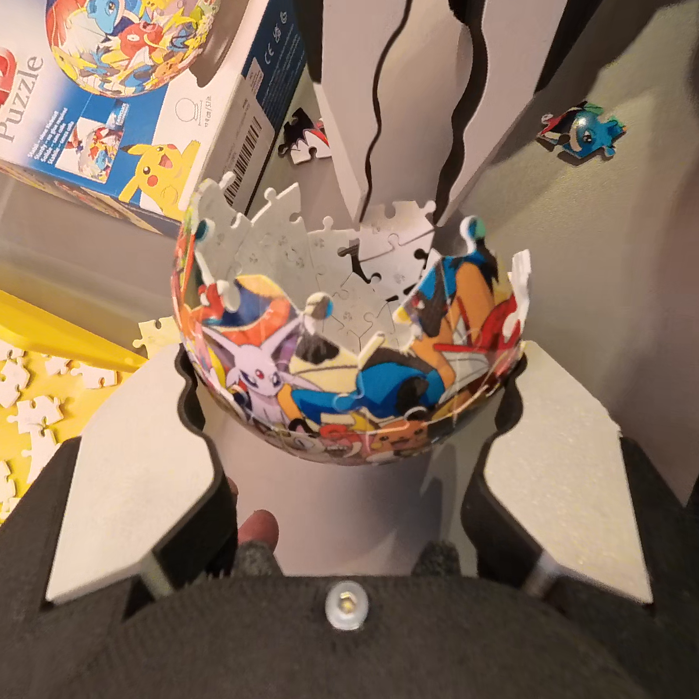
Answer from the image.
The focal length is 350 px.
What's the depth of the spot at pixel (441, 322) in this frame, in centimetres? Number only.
8
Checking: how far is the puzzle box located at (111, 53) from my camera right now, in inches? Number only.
8
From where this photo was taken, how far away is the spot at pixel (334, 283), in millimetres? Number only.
200
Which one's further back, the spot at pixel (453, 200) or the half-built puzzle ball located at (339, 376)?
spot at pixel (453, 200)
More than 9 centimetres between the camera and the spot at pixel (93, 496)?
No.
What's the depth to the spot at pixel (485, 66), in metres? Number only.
0.12
